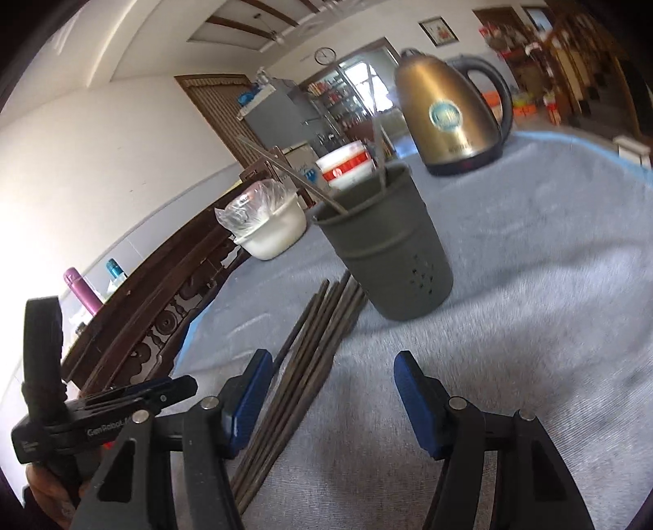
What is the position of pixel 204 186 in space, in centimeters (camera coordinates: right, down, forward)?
(-111.0, -88.7, 187.4)

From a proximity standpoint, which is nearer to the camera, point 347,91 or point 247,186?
point 247,186

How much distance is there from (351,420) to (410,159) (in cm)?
63.6

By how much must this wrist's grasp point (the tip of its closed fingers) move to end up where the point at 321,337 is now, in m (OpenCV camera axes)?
(-0.010, 0.009, 0.099)

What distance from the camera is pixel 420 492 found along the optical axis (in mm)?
91

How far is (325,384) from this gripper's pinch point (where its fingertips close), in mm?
74

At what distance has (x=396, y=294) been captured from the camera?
0.587ft

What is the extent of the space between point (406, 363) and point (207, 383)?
29.5 cm

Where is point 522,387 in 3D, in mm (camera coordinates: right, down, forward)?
(106, 55, 101)

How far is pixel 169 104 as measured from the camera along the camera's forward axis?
161.4cm

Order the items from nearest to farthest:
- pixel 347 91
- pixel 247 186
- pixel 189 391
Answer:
pixel 189 391 < pixel 247 186 < pixel 347 91

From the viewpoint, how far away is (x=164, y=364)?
469mm

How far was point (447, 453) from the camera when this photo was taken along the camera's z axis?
6.1 cm

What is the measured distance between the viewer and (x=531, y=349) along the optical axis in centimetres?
11.1

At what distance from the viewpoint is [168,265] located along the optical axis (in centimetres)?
53.6

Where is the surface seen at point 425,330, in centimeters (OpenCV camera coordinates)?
(6.7, 3.0, 16.9)

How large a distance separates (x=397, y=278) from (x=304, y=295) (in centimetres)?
17.9

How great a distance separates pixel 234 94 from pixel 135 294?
344.7 cm

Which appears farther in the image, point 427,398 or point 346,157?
point 346,157

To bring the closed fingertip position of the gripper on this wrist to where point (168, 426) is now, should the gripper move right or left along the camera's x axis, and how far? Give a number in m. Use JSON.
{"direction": "left", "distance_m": 0.057}

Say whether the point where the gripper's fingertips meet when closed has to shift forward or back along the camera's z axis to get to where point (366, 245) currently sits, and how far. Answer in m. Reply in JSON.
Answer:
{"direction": "forward", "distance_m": 0.028}

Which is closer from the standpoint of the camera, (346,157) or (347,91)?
(346,157)

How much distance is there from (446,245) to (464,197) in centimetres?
10.5

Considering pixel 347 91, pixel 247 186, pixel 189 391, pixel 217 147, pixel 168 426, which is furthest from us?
pixel 347 91

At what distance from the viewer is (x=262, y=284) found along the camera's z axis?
459 millimetres

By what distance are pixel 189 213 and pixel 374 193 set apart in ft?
6.426

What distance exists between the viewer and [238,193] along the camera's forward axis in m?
0.789
